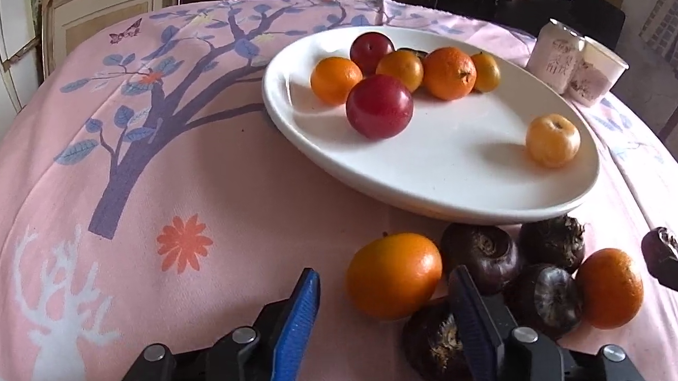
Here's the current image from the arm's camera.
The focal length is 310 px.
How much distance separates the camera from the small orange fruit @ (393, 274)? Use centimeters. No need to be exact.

11 cm.

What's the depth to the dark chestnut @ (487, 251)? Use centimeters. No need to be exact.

14 cm.

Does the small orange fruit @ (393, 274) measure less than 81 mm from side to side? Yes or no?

Yes.

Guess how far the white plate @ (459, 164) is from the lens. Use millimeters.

197 mm.

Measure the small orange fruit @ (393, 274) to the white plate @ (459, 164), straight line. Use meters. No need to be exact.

0.11 m.

